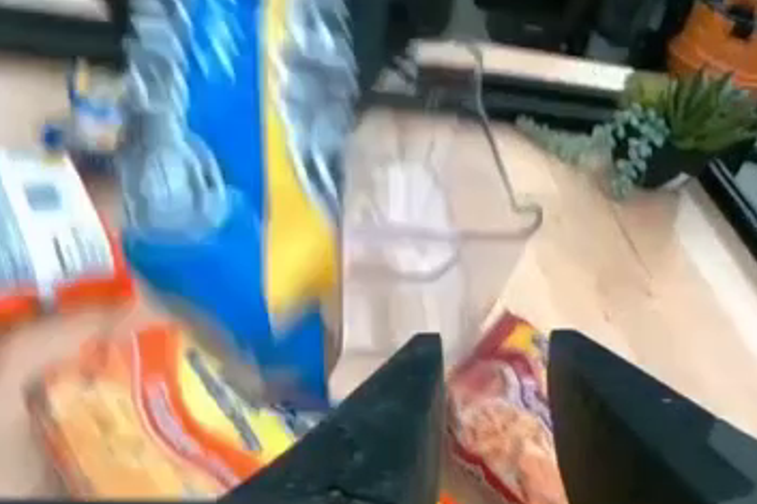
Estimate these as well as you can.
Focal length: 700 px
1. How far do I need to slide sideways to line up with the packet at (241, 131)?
3.5 centimeters left, roughly.
